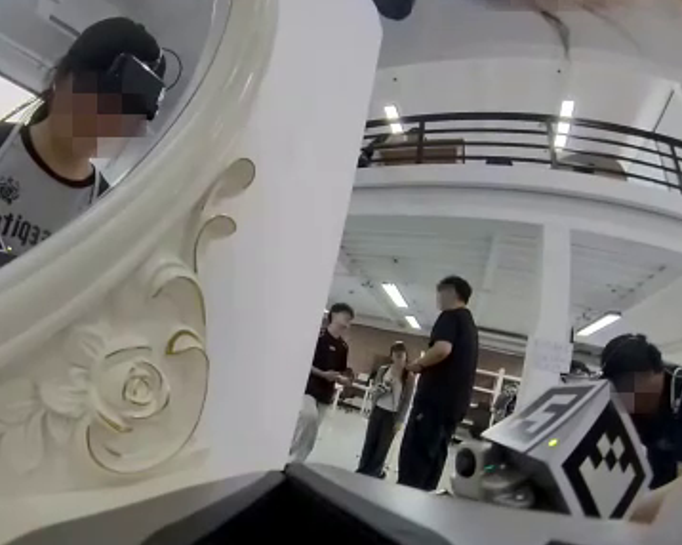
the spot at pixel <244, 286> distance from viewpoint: 33 centimeters.
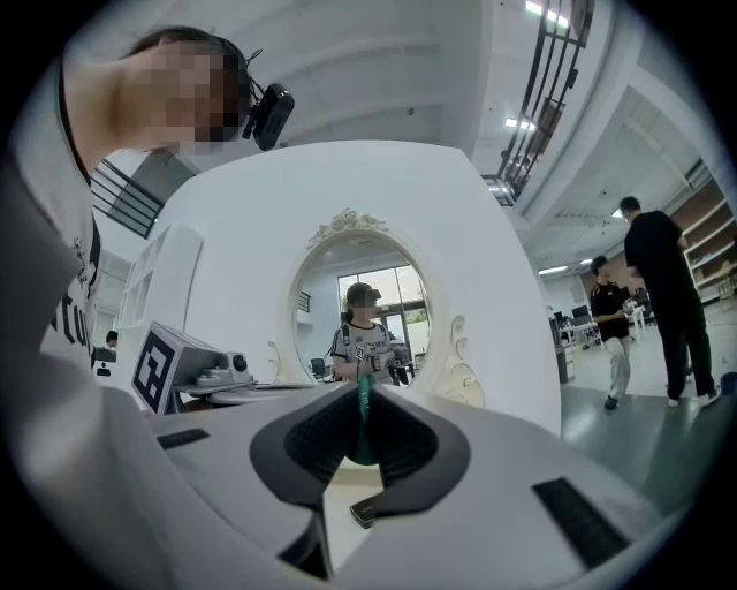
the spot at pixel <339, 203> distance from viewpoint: 68 centimeters.
